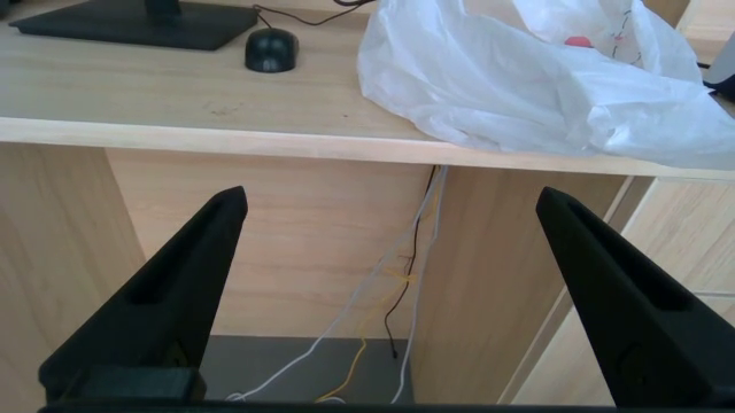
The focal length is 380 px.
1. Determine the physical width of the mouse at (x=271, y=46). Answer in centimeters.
It's about 4.9 cm across.
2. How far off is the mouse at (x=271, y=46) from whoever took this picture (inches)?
Maybe 14.4 in.
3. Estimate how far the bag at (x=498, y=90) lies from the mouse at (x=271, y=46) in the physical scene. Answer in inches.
Approximately 9.2 in.
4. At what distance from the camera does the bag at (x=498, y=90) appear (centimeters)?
23.4 cm or so.
